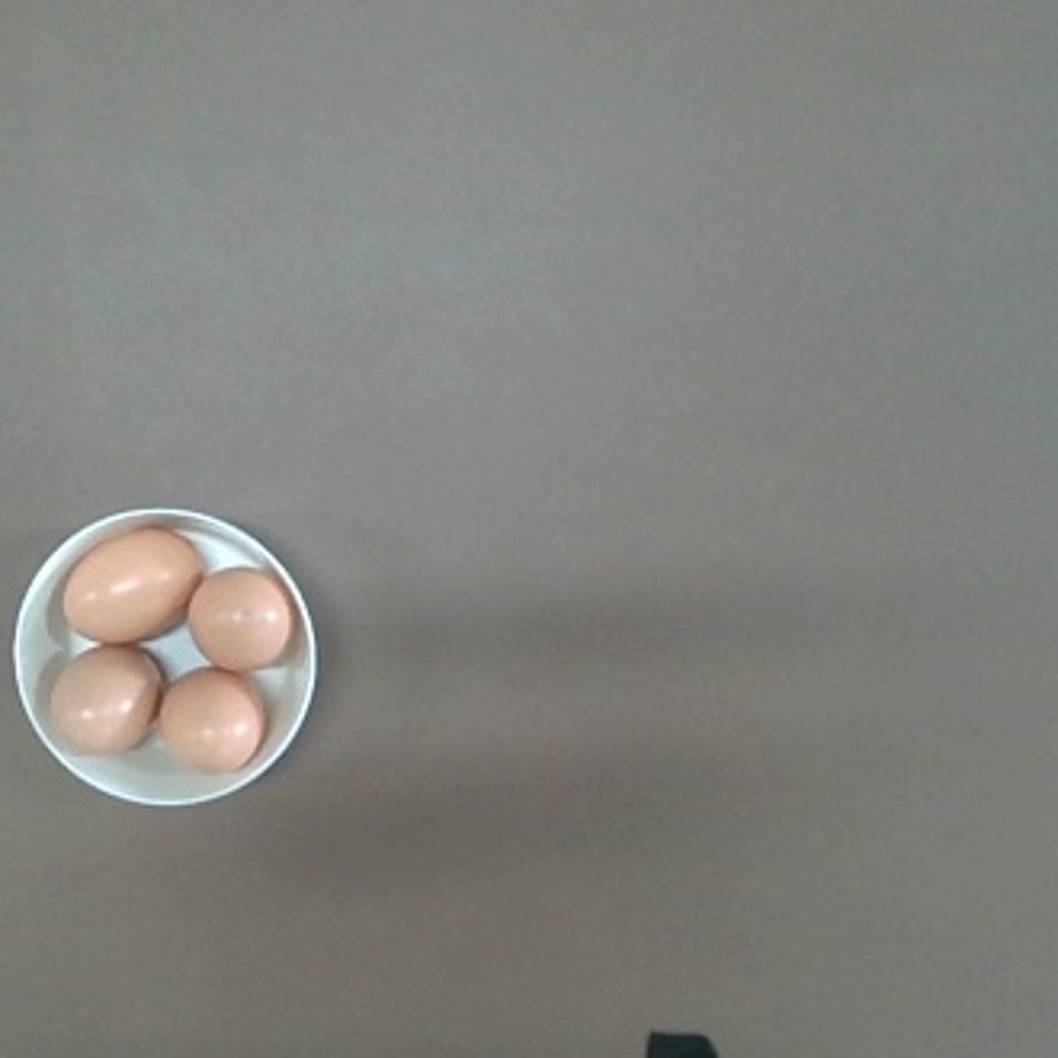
Input: Should someone behind the camera, looking the same way, grab the topmost egg near (126, 594) with their right or left hand to avoid reaching across their body?
Output: Left.
Input: Would panning the wrist camera slightly left bring the bowl near (149, 777) nearer the image centre?
Output: Yes.
